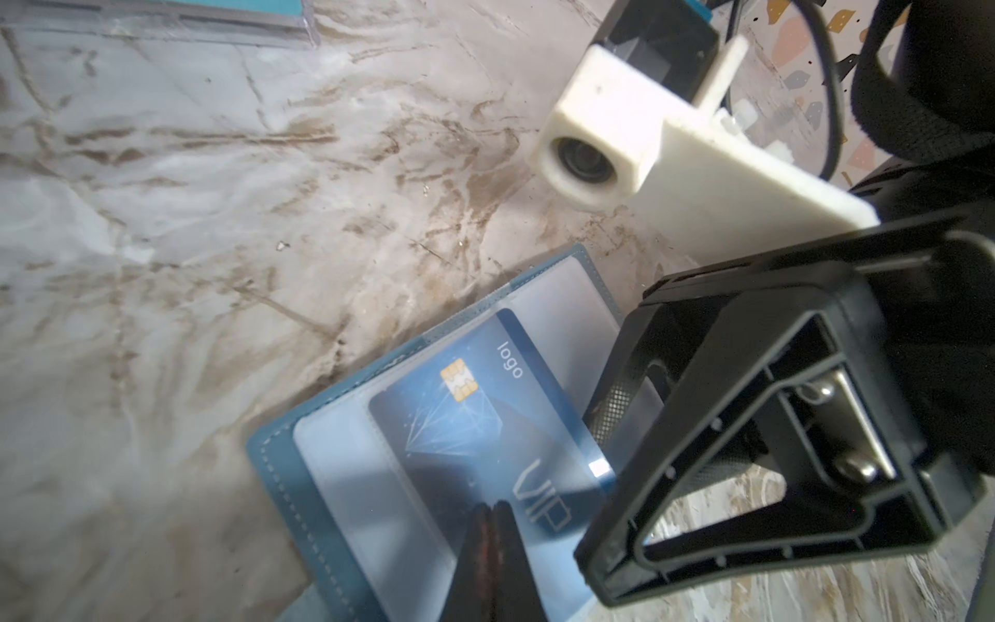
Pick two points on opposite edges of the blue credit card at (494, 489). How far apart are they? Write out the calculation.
True size ~ 5.3 cm
Opposite edges: (437, 526), (587, 430)
Apparent size = sqrt((587 - 437)**2 + (526 - 430)**2) = 178 px
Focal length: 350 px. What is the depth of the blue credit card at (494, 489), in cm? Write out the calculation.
Depth = focal length * true size / apparent size = 350 * 5.3 / 178 = 10.4 cm
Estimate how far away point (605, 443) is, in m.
0.117
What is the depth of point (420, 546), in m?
0.098
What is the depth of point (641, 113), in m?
0.087
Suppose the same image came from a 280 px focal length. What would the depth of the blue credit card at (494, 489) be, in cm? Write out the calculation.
Depth = focal length * true size / apparent size = 280 * 5.3 / 178 = 8.3 cm
